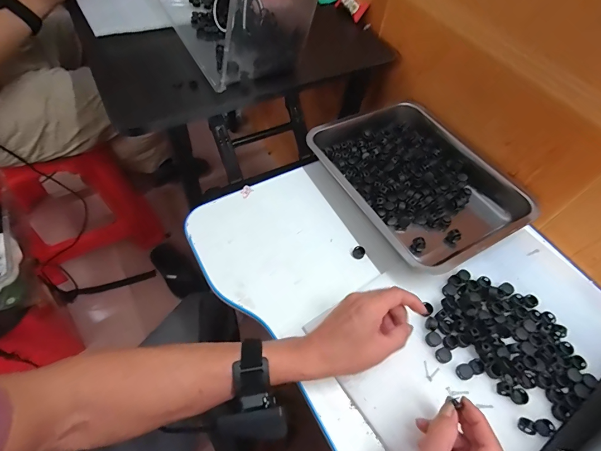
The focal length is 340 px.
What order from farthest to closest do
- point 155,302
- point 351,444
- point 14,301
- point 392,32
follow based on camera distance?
point 155,302
point 14,301
point 392,32
point 351,444

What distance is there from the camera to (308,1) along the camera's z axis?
50.9cm

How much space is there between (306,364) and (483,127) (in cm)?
48.8

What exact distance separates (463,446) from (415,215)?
300mm

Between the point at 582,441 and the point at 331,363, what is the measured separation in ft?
0.948

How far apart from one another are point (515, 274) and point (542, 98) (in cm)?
25.5

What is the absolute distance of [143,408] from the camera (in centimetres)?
31.8

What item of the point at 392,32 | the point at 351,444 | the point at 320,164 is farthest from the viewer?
the point at 392,32

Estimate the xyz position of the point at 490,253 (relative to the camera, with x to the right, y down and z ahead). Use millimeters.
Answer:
(276, 41, 496)

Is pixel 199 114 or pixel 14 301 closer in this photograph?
pixel 199 114

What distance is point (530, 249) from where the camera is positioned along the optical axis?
50.8cm

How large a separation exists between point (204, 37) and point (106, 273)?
91.0 centimetres

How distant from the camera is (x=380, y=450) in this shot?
0.364 meters

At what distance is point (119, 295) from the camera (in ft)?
3.711

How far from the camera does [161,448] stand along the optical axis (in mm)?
483

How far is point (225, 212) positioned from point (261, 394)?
10.59 inches

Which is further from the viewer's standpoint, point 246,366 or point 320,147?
point 320,147

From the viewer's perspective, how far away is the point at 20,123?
0.706 metres

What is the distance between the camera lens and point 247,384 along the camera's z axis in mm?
340

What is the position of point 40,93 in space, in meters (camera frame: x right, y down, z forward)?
(-0.535, -0.272, 0.702)

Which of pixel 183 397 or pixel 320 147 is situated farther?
pixel 320 147

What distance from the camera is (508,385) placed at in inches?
15.63

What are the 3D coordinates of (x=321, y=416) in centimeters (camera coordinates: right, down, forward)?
(2.4, 21.3, 38.0)
